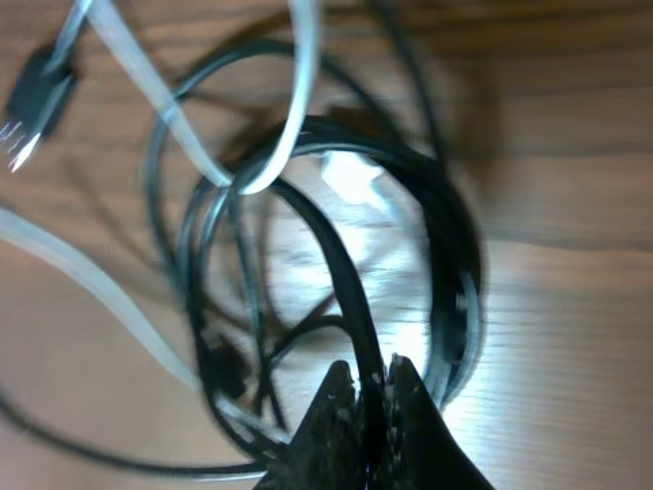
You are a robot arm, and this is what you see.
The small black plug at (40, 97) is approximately 1.9cm in width.
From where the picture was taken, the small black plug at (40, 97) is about 15.3cm away.
